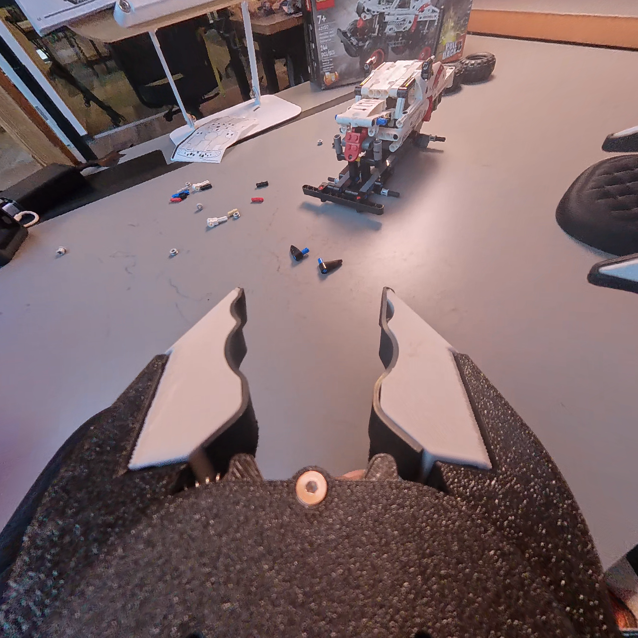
Depth to the point at <279, 555>, please. Answer in cm. A rough figure will do. Digits only. 4
Depth to the point at <591, 462>, please. Answer in cm. A rough figure will do. Digits only. 14
Depth to the point at <324, 174>, please. Answer in cm. A rough figure will do. Digits only. 35
